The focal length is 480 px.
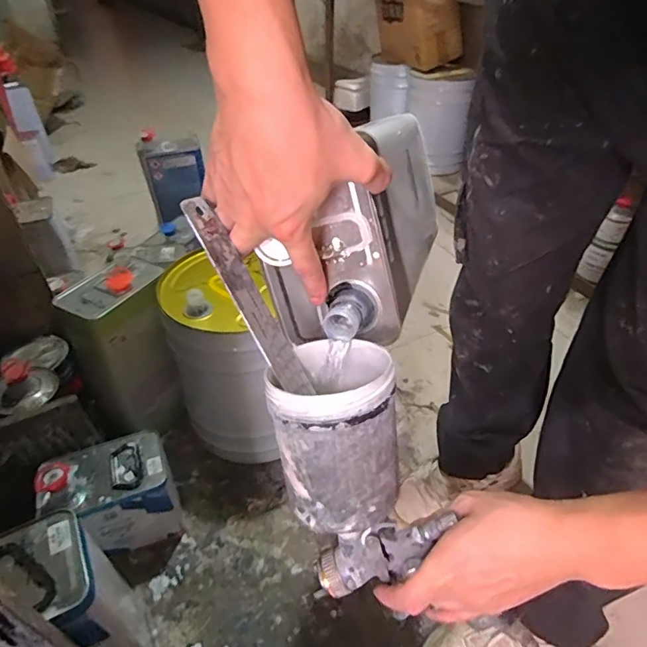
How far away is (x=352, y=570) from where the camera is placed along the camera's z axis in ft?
1.262

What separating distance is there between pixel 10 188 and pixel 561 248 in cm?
109.6

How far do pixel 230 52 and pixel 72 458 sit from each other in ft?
2.152

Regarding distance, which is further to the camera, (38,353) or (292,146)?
(38,353)

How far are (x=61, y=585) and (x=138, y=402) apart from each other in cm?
42.5

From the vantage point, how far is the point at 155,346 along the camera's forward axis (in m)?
0.838

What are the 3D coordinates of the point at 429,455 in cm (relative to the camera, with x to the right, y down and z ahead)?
(19.6, 24.3, 88.4)

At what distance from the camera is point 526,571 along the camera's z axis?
337 mm

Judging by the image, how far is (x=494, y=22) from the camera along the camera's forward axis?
0.450 metres

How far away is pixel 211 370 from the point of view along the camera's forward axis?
0.740 meters

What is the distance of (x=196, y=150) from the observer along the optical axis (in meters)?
1.205

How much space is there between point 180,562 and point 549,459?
56.0 cm

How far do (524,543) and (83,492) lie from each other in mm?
589

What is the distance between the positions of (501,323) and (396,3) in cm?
137.7

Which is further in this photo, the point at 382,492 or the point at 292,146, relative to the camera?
the point at 382,492

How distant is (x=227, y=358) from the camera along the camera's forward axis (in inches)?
28.26

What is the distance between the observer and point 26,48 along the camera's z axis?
1.698 m

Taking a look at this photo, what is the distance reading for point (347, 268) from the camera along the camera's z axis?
38.3 centimetres

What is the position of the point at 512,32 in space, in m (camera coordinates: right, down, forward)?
(0.165, -0.254, 0.418)

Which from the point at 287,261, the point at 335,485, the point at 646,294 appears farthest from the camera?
the point at 646,294

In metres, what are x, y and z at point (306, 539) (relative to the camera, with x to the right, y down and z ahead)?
(-0.027, 0.346, 0.764)

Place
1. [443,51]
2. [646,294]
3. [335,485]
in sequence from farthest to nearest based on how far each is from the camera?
1. [443,51]
2. [646,294]
3. [335,485]

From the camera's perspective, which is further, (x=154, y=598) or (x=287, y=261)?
(x=154, y=598)
